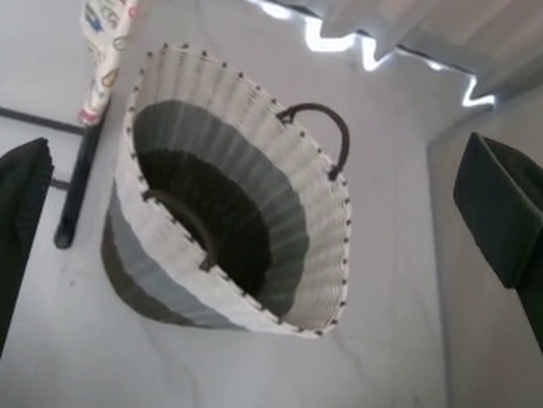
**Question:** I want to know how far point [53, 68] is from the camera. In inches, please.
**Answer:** Roughly 49.9 inches.

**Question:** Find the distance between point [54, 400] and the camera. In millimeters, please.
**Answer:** 1061 millimeters or so.

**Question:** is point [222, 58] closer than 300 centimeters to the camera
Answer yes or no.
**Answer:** Yes.

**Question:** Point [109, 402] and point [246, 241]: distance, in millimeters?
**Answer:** Just about 427 millimeters.

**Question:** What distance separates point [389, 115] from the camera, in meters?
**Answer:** The camera is 1.646 meters from point [389, 115].

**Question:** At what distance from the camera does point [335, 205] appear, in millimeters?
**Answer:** About 949 millimeters.

